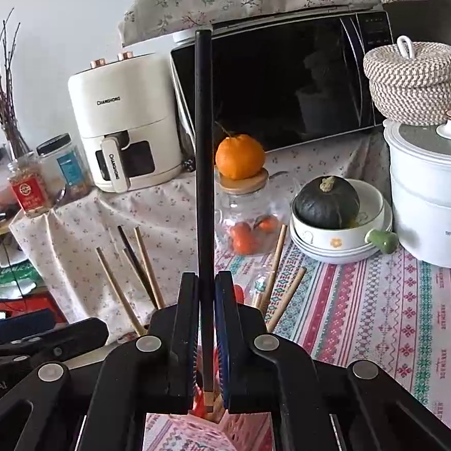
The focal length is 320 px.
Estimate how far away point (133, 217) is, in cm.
71.3
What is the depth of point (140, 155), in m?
0.666
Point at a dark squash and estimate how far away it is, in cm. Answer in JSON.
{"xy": [328, 203], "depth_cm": 43.9}
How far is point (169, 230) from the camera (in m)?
0.726
